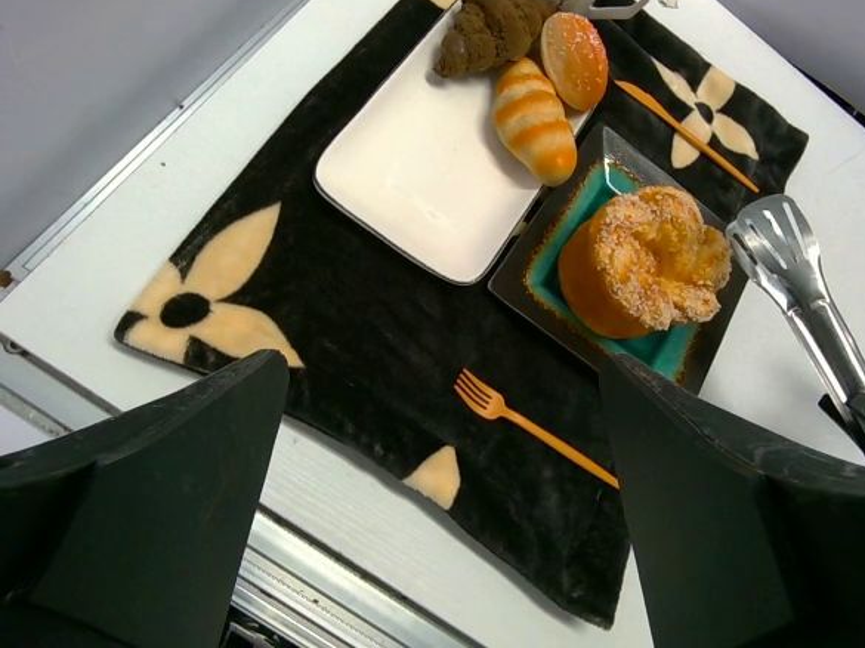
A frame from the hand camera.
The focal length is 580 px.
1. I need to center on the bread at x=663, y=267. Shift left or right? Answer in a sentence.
Relative to my fingers, the bread at x=663, y=267 is on my right.
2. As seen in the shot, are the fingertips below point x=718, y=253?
Yes.
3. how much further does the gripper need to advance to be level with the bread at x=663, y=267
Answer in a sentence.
For the fingertips to be even with the bread at x=663, y=267, the arm must advance 23.5cm.
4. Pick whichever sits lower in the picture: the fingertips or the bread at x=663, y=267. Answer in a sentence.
In the picture, the fingertips appear lower than the bread at x=663, y=267.
